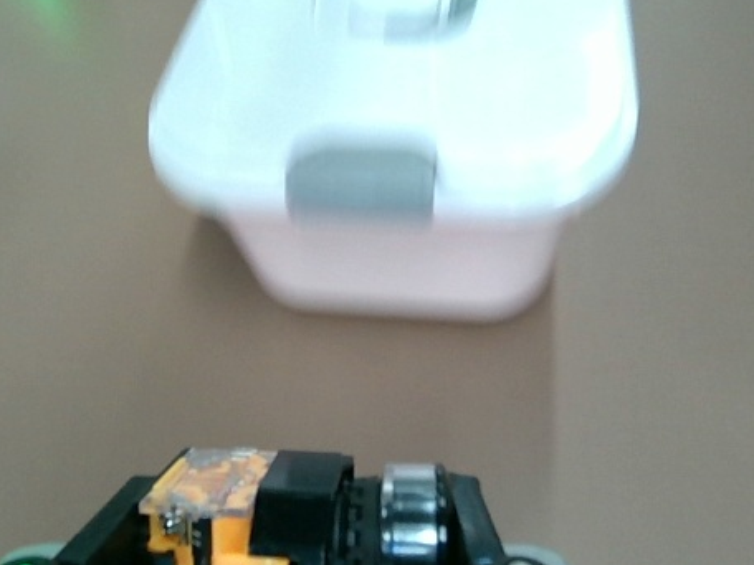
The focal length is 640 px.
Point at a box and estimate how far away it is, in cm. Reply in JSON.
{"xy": [397, 94], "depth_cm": 31.6}
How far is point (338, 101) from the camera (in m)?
0.32
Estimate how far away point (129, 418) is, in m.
0.40
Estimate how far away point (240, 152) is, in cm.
30.7
